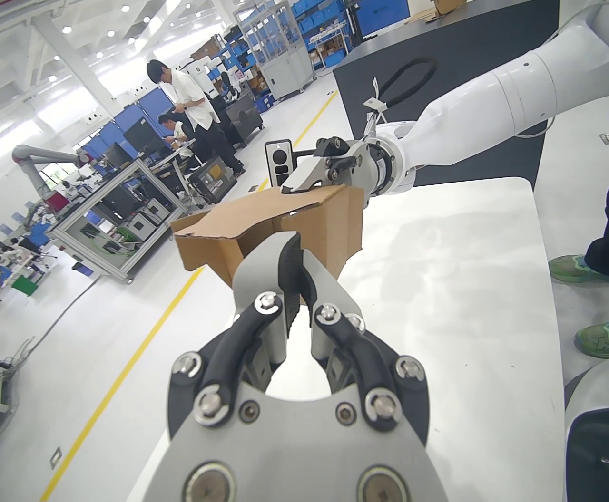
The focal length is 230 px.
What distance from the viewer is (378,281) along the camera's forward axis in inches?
17.74

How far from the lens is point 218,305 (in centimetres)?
165.8

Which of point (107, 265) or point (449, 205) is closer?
point (449, 205)

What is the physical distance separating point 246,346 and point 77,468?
2.288m

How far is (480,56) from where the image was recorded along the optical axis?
2.219 feet

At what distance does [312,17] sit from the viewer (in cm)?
522.5

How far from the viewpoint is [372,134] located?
272mm

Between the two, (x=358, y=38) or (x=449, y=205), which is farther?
(x=358, y=38)

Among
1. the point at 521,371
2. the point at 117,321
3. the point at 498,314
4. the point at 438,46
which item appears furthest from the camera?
the point at 117,321

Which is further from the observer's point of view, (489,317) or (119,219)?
(119,219)

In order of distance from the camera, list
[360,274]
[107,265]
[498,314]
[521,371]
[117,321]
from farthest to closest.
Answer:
[107,265] → [117,321] → [360,274] → [498,314] → [521,371]

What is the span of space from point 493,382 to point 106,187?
326.3cm

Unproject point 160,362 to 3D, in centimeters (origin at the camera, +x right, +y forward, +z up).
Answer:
(-95.7, 154.4, -76.6)

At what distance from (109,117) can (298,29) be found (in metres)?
5.070

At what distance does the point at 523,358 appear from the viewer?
272mm

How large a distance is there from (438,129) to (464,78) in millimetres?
793

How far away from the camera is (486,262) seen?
1.228ft

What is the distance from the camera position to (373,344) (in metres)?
0.074

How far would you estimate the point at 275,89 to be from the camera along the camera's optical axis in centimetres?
541.7

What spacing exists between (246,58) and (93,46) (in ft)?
12.592

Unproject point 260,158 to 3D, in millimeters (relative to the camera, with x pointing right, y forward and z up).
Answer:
(-551, 3374, 1419)

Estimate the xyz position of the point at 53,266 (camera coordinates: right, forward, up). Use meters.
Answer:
(-5.786, 5.019, -0.320)

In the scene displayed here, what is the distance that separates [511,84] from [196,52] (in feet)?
26.776
